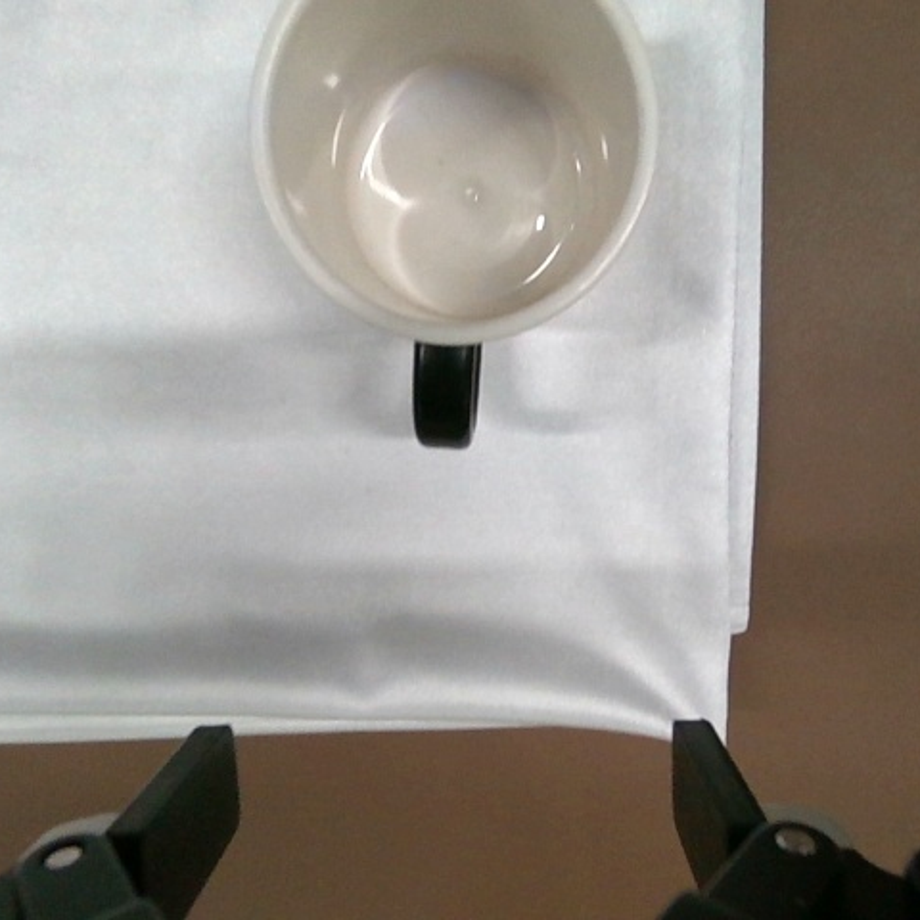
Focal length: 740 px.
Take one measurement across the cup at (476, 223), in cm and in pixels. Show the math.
True span ≈ 10.0 cm
Opposite edges: (275, 223), (633, 223)
Apparent span = 633 - 275 = 358 px
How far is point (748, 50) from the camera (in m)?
0.243
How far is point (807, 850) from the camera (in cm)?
10.1
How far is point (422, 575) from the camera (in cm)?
27.2
